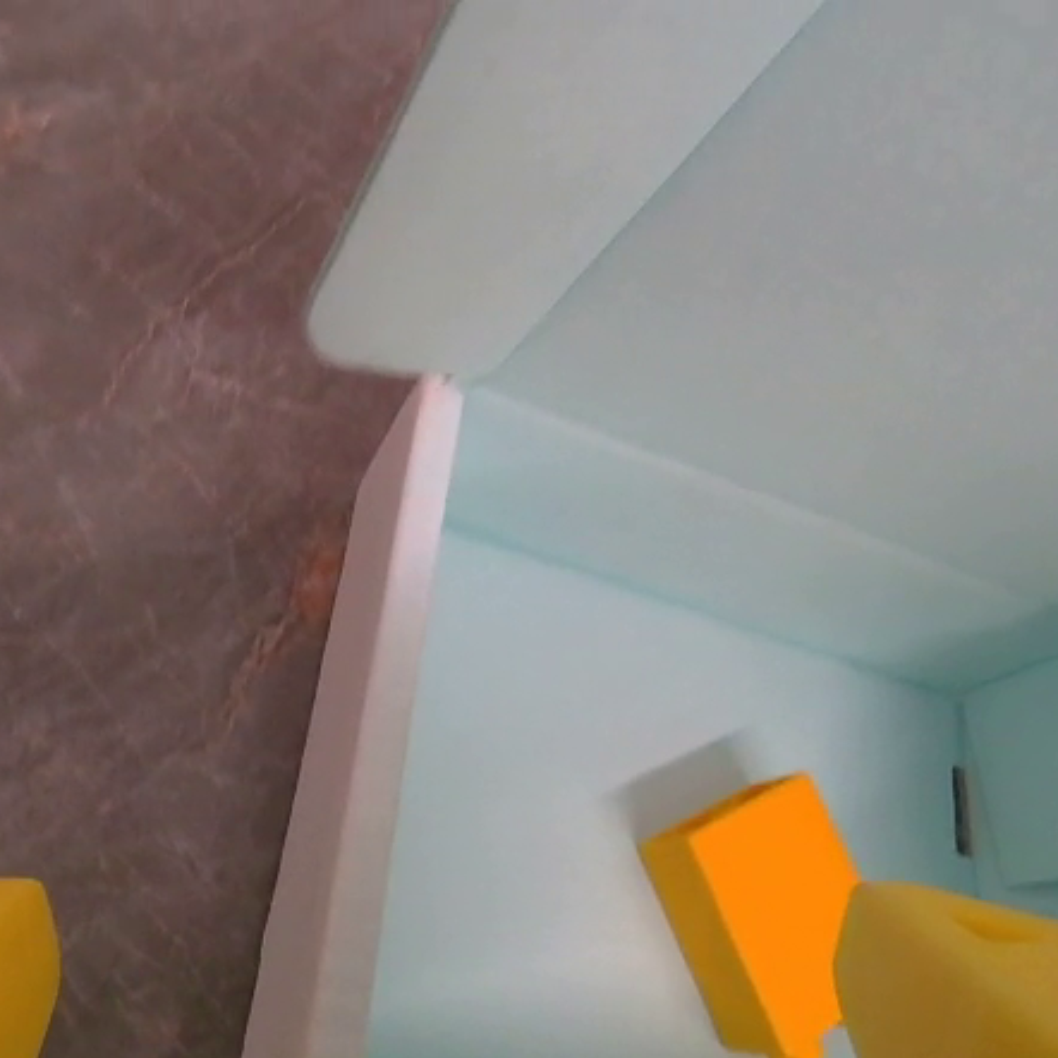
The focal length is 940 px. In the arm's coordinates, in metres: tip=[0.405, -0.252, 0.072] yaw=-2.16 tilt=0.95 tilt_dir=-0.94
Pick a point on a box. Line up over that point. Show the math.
Box: at (793, 460)
Spot straight below the gripper: (390, 933)
Offset right in the image ~ 0.063 m
Offset up in the image ~ 0.070 m
Image right, in the arm's axes = (cos(yaw), sin(yaw)) = (cos(-2.16), sin(-2.16)) = (-0.556, -0.831)
Image up, in the arm's axes = (-sin(yaw), cos(yaw)) = (0.831, -0.556)
Move = offset right * image right + offset up * image up = 0.063 * (-0.556, -0.831) + 0.070 * (0.831, -0.556) = (0.023, -0.091) m
New position = tip + move = (0.405, -0.252) + (0.023, -0.091) = (0.428, -0.343) m
Distance to move = sqrt(0.023**2 + (-0.091)**2) = 0.094 m
Lined up already (within 0.02 m)? 0.094 >= 0.02, so no
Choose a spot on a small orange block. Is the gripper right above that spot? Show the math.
Small orange block: at (757, 879)
Spot straight below the gripper: (390, 933)
Offset right in the image ~ 0.079 m
Offset up in the image ~ 0.011 m
Image right, in the arm's axes = (cos(yaw), sin(yaw)) = (cos(-2.16), sin(-2.16)) = (-0.556, -0.831)
Image up, in the arm's axes = (-sin(yaw), cos(yaw)) = (0.831, -0.556)
Move = offset right * image right + offset up * image up = 0.079 * (-0.556, -0.831) + 0.011 * (0.831, -0.556) = (-0.035, -0.072) m
New position = tip + move = (0.405, -0.252) + (-0.035, -0.072) = (0.370, -0.324) m
Distance to move = sqrt((-0.035)**2 + (-0.072)**2) = 0.080 m
Lined up (within 0.02 m)? 0.080 >= 0.02, so no
